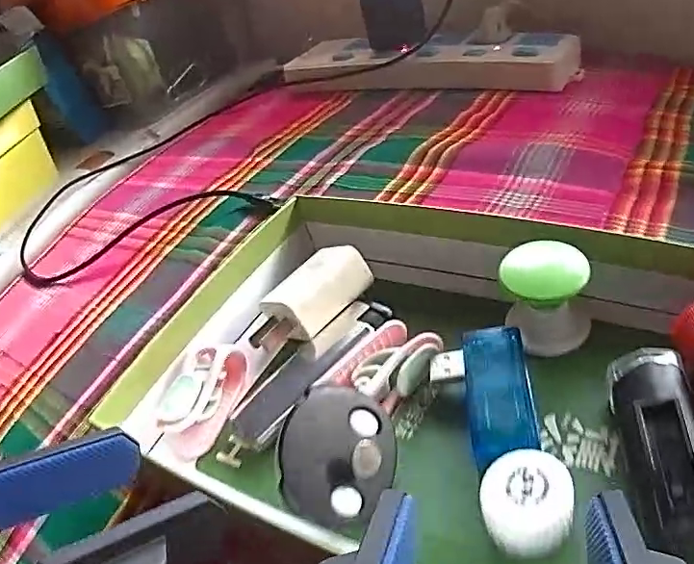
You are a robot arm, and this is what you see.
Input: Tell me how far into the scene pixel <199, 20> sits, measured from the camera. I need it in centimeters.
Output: about 63 cm
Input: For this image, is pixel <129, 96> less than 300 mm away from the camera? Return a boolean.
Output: false
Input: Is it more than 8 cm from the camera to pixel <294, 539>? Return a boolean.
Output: true
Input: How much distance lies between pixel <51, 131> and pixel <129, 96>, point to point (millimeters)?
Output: about 107 mm
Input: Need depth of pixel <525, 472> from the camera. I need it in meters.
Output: about 0.16 m
